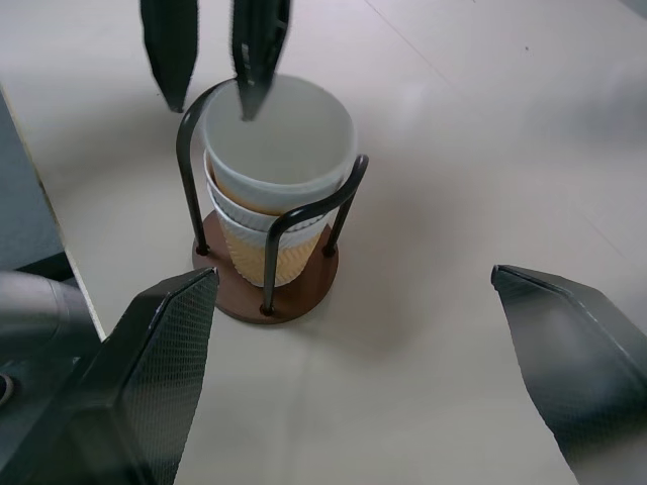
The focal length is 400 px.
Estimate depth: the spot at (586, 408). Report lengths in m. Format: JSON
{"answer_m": 0.068}
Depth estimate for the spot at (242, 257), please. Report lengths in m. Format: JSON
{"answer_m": 0.238}
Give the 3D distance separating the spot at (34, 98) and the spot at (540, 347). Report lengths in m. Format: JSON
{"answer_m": 0.407}
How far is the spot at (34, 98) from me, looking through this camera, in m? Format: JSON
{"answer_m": 0.333}
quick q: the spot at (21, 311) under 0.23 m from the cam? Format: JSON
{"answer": false}
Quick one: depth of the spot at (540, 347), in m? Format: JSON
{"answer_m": 0.082}
